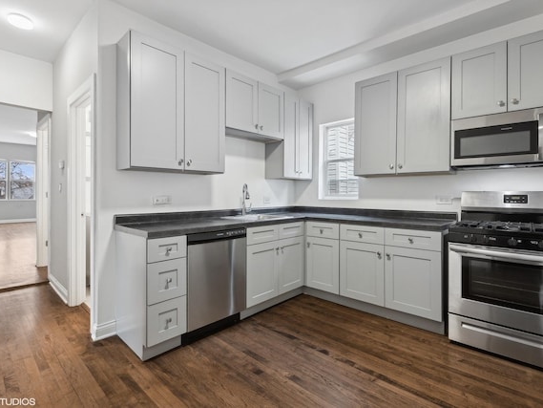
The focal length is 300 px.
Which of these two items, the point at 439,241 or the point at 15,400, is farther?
the point at 439,241

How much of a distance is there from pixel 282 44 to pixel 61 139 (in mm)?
2690

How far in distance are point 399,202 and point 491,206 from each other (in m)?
0.86

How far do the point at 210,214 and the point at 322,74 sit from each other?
7.38 ft

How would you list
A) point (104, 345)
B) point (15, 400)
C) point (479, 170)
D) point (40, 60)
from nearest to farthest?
point (15, 400) → point (104, 345) → point (479, 170) → point (40, 60)

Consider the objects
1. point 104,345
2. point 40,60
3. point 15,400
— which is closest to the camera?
point 15,400

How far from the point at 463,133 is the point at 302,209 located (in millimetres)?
2214

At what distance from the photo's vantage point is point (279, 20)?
112 inches

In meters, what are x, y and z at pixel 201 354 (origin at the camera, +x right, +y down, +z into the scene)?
(-0.53, 1.13, 2.27)

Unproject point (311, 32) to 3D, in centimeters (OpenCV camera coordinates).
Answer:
(40, -172, 304)

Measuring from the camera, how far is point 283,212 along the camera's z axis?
427 cm

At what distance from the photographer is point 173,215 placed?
2938 mm

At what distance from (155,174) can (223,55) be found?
1685 millimetres

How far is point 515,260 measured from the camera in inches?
87.4

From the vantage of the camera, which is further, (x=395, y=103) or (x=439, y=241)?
(x=395, y=103)

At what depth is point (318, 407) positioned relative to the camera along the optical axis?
171 cm

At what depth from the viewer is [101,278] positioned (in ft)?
8.15

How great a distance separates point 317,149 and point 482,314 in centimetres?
264

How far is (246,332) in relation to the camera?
2622mm

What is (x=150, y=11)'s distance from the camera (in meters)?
2.67

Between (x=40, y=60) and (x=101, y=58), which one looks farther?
(x=40, y=60)

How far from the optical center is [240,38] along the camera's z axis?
318 centimetres

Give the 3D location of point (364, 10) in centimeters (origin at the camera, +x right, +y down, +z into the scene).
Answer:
(81, -171, 268)
